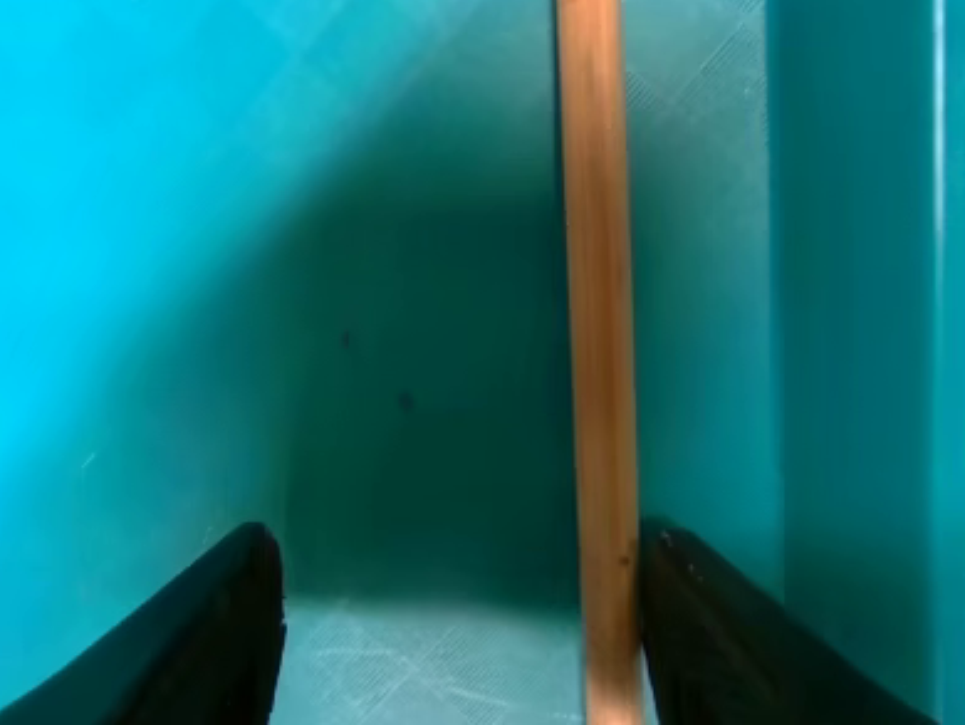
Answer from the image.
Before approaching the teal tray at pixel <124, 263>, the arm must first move 0.044 metres left and 0.029 metres up.
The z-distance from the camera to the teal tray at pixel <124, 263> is 0.104 metres.
